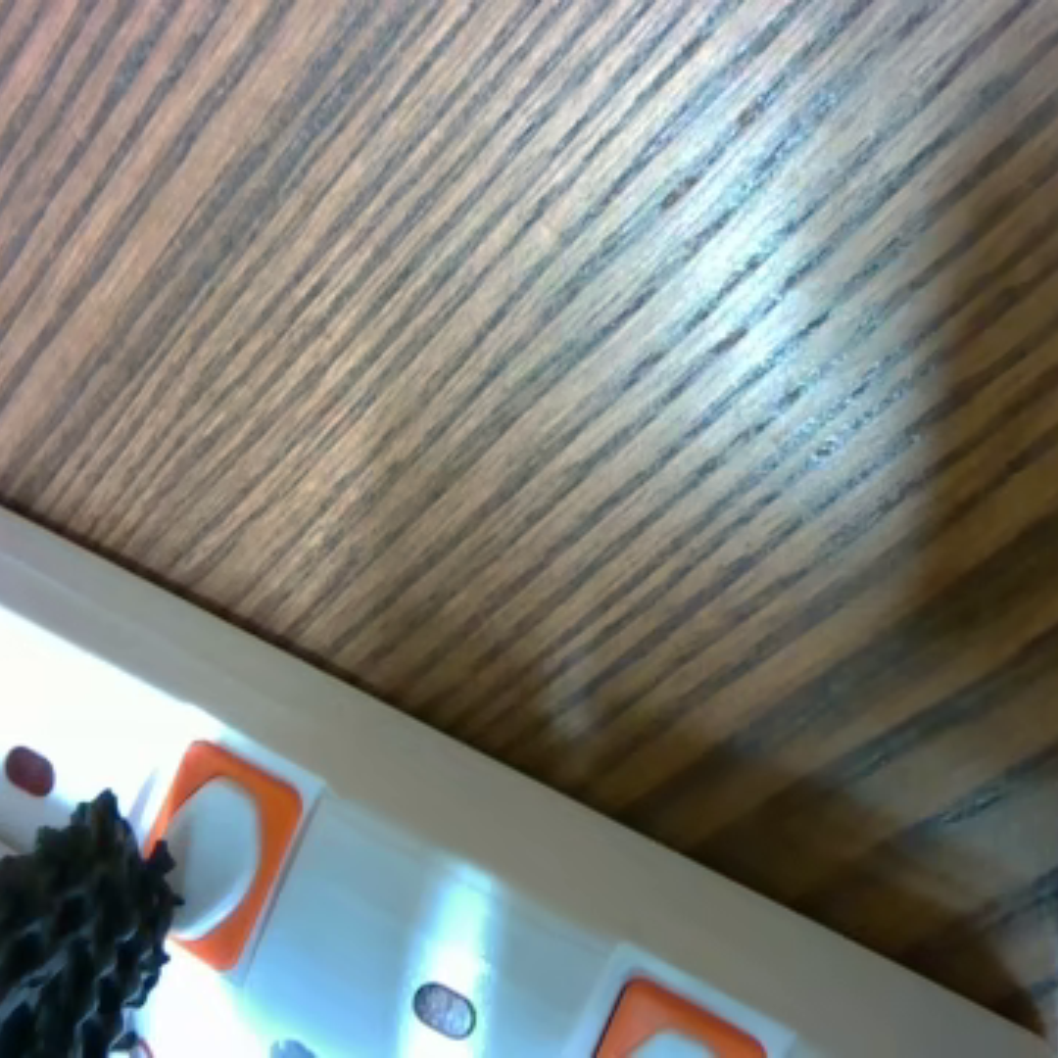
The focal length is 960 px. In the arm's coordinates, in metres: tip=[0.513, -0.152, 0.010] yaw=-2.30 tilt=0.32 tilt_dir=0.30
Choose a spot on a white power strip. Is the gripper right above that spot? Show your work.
White power strip: pixel (436, 915)
Going straight down, the gripper lands at: (683, 794)
Offset right in the picture ≈ -0.021 m
Offset up in the picture ≈ -0.005 m
Picture right, in the arm's axes = (cos(yaw), sin(yaw)) = (cos(-2.30), sin(-2.30)) = (-0.666, -0.746)
Picture up, in the arm's axes = (-sin(yaw), cos(yaw)) = (0.746, -0.666)
Move = offset right * picture right + offset up * picture up = -0.021 * (-0.666, -0.746) + (-0.005) * (0.746, -0.666) = (0.010, 0.019) m
Goal = tip + move = (0.513, -0.152) + (0.010, 0.019) = (0.523, -0.133) m
Length of the move = sqrt(0.010^2 + 0.019^2) = 0.021 m
Lined up (within 0.02 m)? 0.021 >= 0.02, so no
